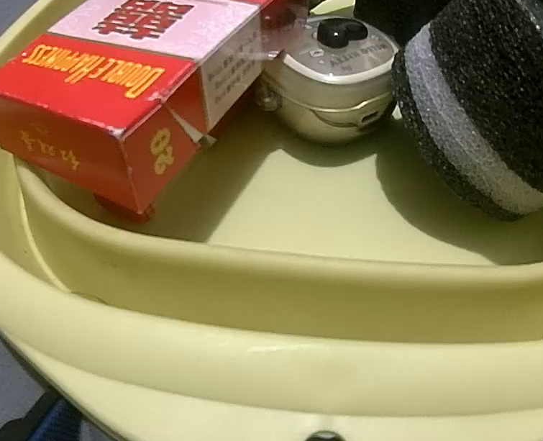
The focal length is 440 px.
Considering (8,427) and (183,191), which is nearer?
(8,427)

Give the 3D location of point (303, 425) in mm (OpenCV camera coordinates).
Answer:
(4, 28, 55)

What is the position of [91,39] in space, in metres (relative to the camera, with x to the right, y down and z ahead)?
(-0.040, -0.041, 0.086)

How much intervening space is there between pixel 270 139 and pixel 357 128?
2.6 centimetres

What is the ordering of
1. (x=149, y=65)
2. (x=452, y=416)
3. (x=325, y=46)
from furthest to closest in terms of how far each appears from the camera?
(x=325, y=46) → (x=149, y=65) → (x=452, y=416)

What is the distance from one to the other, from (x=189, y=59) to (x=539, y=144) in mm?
75

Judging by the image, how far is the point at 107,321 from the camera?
2.38 inches

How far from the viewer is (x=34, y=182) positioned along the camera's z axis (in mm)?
87

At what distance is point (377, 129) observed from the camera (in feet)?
0.424

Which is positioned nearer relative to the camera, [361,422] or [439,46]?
[361,422]

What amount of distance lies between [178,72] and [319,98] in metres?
0.043

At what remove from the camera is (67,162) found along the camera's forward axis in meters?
0.081

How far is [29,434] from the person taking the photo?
0.072 m

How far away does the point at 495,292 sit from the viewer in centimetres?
7.0

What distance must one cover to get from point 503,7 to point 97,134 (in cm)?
8.5

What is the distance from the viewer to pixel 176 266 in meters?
0.074

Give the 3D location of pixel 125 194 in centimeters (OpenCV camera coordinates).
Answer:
(-2.7, -0.5, 7.9)

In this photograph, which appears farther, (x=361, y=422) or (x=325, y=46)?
(x=325, y=46)

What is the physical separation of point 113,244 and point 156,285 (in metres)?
0.011

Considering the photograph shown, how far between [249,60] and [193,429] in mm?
77

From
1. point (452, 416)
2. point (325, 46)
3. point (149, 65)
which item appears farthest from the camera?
point (325, 46)

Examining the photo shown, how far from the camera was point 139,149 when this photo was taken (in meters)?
0.074

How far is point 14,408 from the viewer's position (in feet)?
0.278
